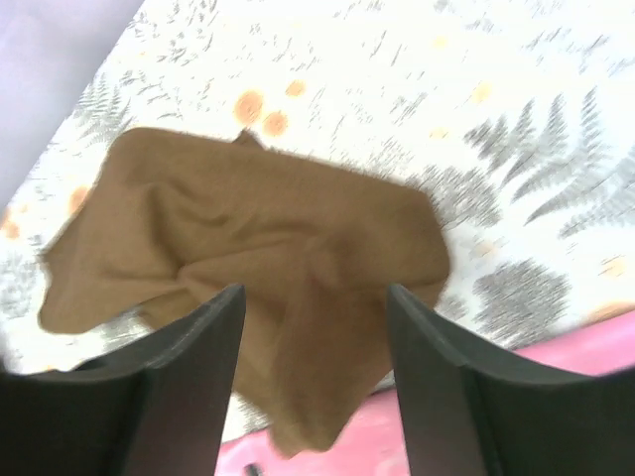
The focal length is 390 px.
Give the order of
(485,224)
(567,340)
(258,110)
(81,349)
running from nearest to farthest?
1. (567,340)
2. (485,224)
3. (258,110)
4. (81,349)

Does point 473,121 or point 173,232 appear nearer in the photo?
point 473,121

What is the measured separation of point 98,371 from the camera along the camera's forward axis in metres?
0.07

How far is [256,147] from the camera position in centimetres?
38.2

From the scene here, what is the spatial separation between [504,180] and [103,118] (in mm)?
472

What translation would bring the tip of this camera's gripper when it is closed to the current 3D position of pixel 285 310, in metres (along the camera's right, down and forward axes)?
(-0.026, 0.039, 0.184)

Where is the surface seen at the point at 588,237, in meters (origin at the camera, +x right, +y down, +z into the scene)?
(0.180, -0.003, 0.256)

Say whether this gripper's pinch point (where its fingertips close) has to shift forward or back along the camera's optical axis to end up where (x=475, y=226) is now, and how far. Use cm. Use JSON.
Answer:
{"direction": "forward", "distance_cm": 13.8}

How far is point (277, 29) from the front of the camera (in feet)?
1.28

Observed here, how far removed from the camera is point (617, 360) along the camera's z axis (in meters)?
0.24

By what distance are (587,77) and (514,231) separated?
118 millimetres

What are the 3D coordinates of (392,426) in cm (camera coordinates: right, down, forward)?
(5.5, 13.6, 28.6)

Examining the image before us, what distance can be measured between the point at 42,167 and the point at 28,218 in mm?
74

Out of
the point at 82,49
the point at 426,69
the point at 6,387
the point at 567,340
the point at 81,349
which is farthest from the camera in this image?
the point at 82,49

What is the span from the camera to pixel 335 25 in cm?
36.1

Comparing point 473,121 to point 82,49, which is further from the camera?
point 82,49

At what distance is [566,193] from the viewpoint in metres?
0.27

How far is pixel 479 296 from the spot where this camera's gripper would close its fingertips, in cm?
17.7

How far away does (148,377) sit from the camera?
66 mm

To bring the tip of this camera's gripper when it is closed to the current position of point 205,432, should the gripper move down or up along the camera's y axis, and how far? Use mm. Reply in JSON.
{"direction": "down", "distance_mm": 29}

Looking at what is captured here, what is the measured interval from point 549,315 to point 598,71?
17.2cm

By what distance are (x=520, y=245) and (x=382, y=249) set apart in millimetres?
100

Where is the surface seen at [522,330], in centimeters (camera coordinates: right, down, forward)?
(14.0, 6.1, 26.6)

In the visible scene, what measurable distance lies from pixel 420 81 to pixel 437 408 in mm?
296

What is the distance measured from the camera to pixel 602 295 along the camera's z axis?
249 mm

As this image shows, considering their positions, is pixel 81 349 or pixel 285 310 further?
pixel 81 349

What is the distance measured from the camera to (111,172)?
410 mm
